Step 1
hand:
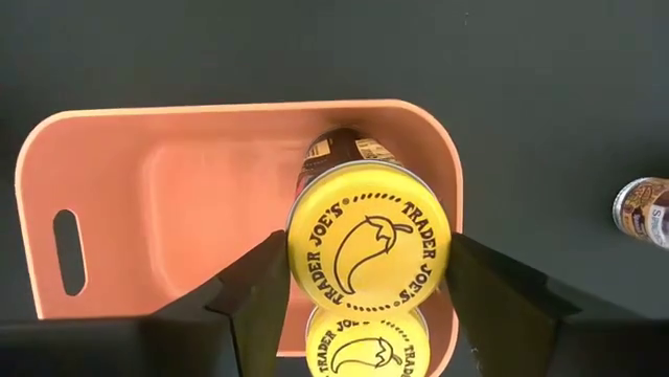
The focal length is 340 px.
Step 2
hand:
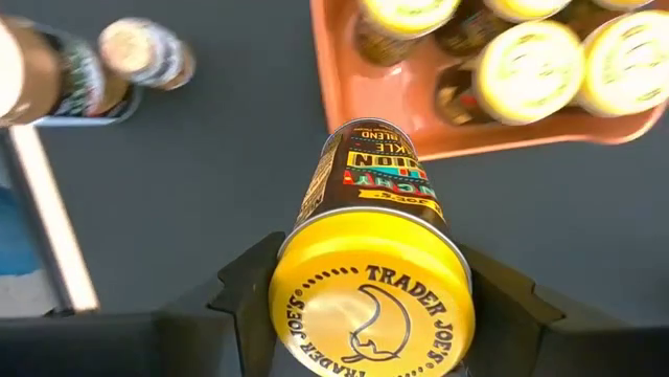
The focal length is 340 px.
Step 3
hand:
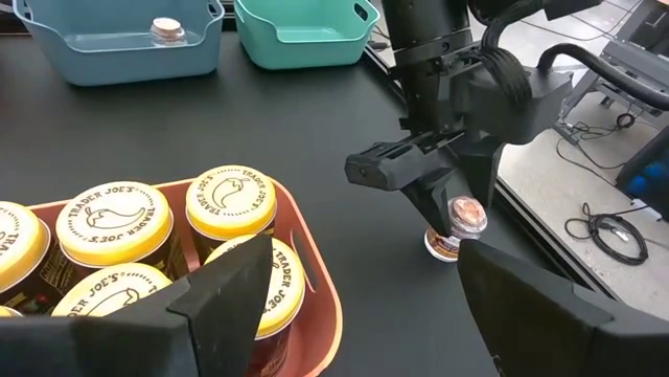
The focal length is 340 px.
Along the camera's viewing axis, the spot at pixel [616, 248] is 1613 millimetres out.
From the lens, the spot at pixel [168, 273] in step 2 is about 306 millimetres away.
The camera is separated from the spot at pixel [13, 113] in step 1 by 231 millimetres.
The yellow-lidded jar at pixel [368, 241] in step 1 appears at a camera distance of 96 millimetres.
